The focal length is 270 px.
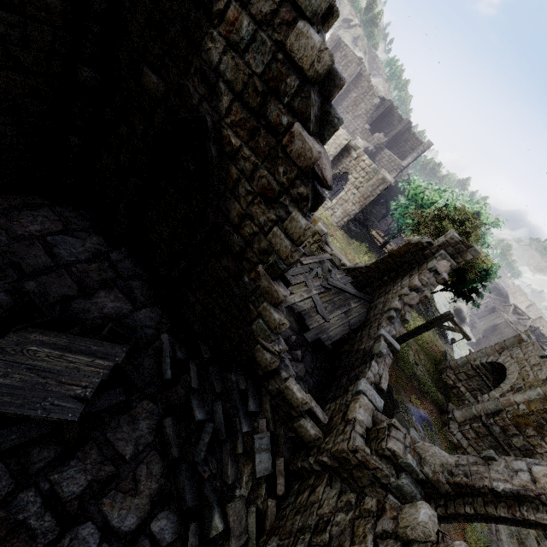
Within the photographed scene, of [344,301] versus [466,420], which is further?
[466,420]

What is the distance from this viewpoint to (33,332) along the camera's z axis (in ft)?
15.4

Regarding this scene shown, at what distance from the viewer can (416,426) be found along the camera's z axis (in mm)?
13586

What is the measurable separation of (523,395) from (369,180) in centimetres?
1782

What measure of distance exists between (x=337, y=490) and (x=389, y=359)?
468cm

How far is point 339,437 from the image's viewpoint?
17.9ft

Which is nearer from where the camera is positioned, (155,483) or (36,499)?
(36,499)

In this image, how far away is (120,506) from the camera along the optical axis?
432 centimetres

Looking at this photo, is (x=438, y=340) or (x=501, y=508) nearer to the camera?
(x=501, y=508)

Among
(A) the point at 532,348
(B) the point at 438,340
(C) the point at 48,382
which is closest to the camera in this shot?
(C) the point at 48,382

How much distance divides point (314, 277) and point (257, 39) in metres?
9.42

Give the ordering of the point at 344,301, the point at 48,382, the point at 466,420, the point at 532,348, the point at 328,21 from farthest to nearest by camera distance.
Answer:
the point at 532,348
the point at 466,420
the point at 344,301
the point at 48,382
the point at 328,21

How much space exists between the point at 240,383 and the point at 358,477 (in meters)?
2.86

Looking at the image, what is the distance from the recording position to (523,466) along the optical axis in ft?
14.4

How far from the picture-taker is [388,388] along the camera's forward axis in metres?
12.0

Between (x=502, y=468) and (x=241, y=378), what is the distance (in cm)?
485

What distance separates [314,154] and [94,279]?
18.1 feet

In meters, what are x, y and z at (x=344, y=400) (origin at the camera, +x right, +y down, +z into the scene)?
(1.89, 3.37, 7.26)

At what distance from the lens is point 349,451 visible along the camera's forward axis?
199 inches

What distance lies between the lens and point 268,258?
16.3 feet

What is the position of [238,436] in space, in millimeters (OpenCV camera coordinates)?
(-703, 3228, 5422)

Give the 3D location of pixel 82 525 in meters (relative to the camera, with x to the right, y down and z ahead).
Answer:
(-2.77, 3.65, 3.97)

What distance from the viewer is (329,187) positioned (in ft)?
14.2
